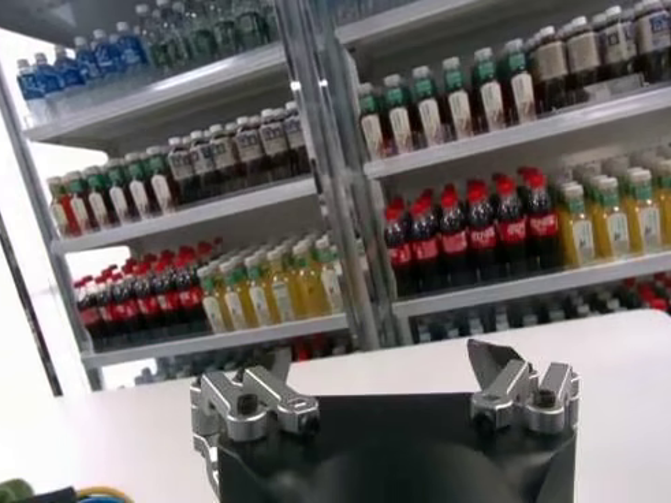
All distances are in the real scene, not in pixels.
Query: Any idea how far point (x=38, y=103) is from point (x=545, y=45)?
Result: 1.43 m
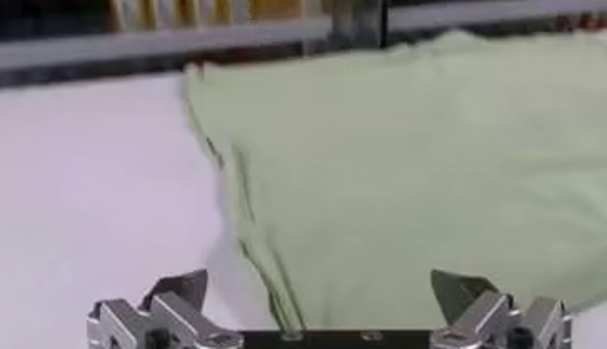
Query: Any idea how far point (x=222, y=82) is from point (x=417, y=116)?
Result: 0.21 m
